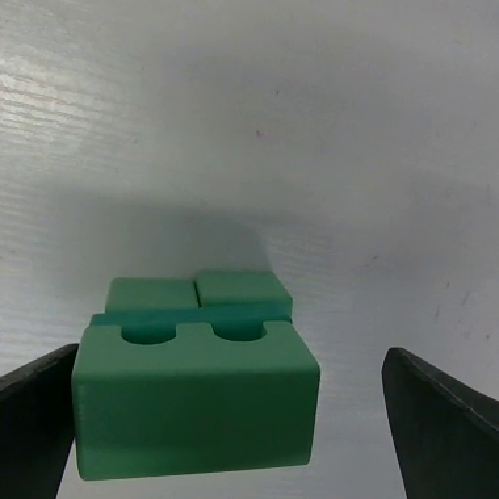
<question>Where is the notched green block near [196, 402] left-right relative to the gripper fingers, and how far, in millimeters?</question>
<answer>For the notched green block near [196, 402]: 8 millimeters to the left.</answer>
